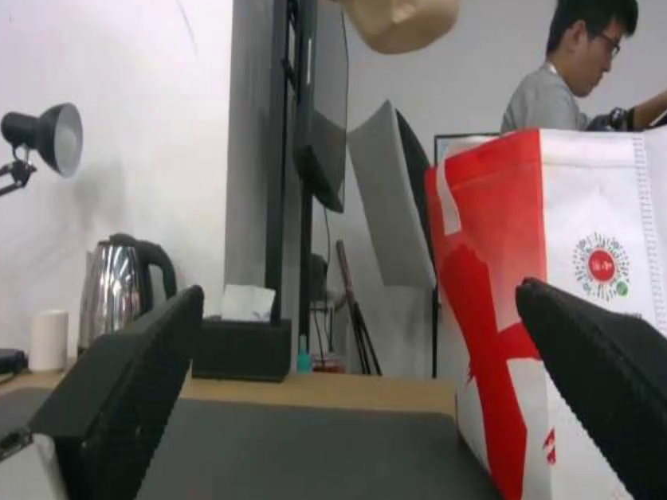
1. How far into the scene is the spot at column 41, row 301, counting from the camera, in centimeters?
103.0cm
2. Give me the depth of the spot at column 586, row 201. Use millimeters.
353mm
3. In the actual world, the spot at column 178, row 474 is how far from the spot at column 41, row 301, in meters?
0.845m
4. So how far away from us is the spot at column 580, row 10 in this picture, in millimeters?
1269mm
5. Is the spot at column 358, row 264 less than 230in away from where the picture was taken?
yes
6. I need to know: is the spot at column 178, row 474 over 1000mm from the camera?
no
